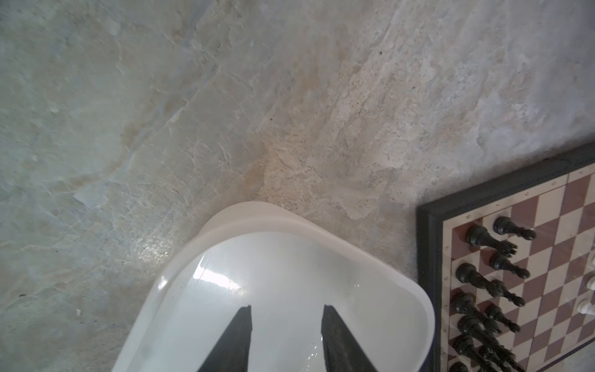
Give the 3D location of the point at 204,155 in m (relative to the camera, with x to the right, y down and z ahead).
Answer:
(-0.052, -0.025, 0.132)

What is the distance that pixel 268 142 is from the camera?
13.9 cm

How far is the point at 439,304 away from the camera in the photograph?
7.82 inches

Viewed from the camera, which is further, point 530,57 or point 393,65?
point 530,57

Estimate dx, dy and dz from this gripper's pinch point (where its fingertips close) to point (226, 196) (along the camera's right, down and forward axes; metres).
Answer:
(-0.041, -0.052, 0.048)

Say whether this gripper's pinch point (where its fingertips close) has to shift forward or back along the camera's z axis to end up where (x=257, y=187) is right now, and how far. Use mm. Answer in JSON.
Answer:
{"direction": "forward", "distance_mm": 51}

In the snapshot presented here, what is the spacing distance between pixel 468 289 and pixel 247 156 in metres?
0.239

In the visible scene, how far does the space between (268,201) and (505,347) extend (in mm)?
335

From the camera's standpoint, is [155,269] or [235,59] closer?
[235,59]

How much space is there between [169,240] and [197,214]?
0.98 inches

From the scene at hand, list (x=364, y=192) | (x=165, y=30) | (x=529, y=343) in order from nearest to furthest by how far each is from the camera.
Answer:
(x=165, y=30) → (x=364, y=192) → (x=529, y=343)

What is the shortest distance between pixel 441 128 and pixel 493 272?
14.6cm

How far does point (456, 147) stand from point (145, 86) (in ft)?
0.754

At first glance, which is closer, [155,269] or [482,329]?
[155,269]

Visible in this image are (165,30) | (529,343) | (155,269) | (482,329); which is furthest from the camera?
(529,343)

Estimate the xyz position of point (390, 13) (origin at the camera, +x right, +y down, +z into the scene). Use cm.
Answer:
(6.7, -11.2, 13.5)

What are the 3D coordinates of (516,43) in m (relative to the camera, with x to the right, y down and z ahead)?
(0.177, -0.112, 0.161)

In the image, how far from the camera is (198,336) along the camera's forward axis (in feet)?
0.531

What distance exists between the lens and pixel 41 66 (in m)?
0.105

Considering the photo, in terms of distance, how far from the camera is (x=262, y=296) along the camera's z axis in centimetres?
16.6

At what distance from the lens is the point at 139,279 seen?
0.143 metres

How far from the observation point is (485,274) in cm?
20.0

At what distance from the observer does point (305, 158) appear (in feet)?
0.486

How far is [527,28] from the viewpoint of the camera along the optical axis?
16.0cm

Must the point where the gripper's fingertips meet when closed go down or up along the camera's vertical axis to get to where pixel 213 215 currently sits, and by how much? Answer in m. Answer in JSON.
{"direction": "up", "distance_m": 0.039}

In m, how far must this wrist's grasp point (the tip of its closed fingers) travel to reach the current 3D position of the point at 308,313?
0.100

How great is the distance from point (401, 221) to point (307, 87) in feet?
0.429
